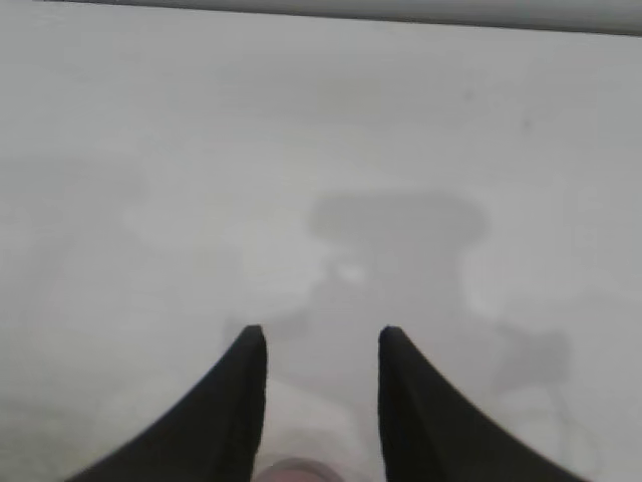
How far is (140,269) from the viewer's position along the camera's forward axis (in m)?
0.32

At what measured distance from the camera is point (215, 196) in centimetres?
31.3

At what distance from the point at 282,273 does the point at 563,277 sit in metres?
0.15

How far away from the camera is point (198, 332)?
30.3 cm

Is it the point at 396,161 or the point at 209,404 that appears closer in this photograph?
the point at 209,404

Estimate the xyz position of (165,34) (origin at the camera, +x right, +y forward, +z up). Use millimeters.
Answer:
(-109, 354, 133)

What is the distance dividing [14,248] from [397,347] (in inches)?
12.10

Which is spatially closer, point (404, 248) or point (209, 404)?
point (209, 404)

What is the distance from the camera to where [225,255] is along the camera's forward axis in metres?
0.31

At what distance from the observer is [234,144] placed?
31.5 centimetres

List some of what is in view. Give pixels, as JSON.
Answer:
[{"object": "peach", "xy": [298, 470]}]

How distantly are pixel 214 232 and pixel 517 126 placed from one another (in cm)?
18.6

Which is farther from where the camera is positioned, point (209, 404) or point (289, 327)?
point (289, 327)

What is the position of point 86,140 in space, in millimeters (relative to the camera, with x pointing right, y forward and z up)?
(-152, 332, 57)

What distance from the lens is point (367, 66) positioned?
1.060 ft

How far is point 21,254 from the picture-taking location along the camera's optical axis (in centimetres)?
32.9

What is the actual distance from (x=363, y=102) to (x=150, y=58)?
150 millimetres

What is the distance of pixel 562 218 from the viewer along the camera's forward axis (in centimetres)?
27.8
